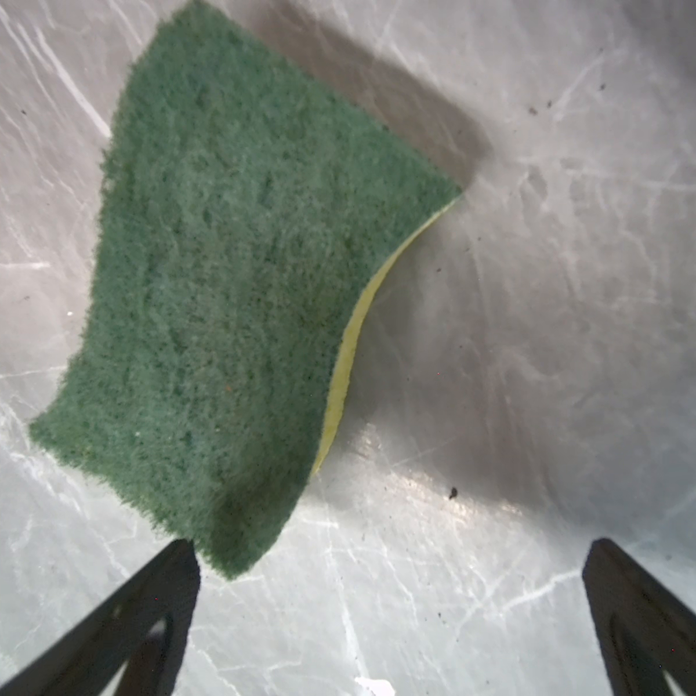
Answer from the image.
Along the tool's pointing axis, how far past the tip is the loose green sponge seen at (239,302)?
Approximately 2.1 cm.
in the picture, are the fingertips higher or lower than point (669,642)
In the picture, the fingertips appear higher than point (669,642).
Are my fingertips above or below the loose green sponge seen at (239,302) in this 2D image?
In the 2D image, the fingertips are below the loose green sponge seen at (239,302).
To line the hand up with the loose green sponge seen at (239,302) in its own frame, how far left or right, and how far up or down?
Shift 3.4 cm to the left and 5.4 cm up.
